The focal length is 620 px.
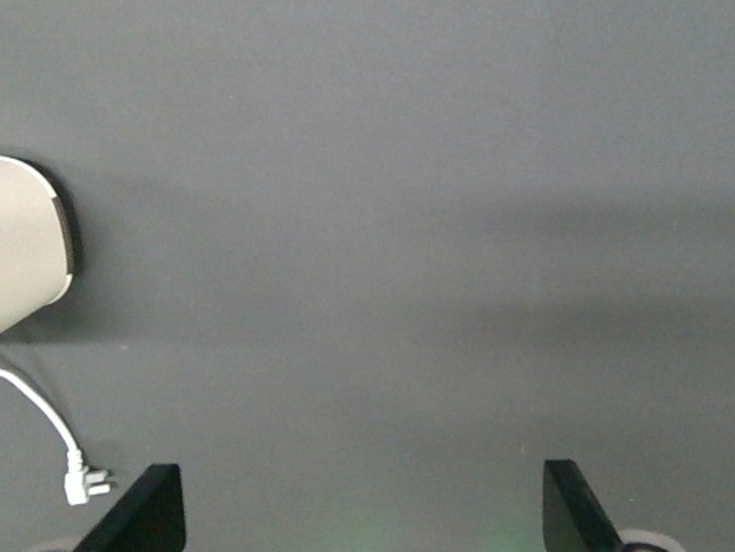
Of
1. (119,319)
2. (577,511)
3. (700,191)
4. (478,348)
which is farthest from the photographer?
(119,319)

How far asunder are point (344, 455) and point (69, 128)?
0.38 m

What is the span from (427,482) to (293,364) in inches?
6.94

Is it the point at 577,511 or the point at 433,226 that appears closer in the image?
the point at 577,511

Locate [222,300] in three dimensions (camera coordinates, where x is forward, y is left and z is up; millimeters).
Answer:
(560, 128, -21)

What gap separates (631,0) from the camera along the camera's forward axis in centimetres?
42.6

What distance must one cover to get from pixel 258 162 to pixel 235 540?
0.41 meters

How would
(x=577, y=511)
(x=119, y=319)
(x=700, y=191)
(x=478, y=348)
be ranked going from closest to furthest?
(x=577, y=511) < (x=700, y=191) < (x=478, y=348) < (x=119, y=319)

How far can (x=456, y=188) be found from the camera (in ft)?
1.62

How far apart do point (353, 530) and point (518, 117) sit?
43.6 cm

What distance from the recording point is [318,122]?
0.49m

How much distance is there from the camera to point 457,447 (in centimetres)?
58.2

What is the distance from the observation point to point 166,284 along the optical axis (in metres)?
0.56

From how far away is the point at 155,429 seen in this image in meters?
0.62

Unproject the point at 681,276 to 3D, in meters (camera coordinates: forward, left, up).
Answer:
(0.492, -0.258, 0.000)

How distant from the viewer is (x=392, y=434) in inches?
23.12

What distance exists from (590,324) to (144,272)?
39.3cm

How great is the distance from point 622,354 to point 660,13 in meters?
0.27

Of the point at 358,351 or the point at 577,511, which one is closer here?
the point at 577,511

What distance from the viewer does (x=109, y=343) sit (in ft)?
1.95

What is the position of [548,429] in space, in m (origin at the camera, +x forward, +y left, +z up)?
(0.562, -0.167, -0.141)

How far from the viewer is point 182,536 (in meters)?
0.16
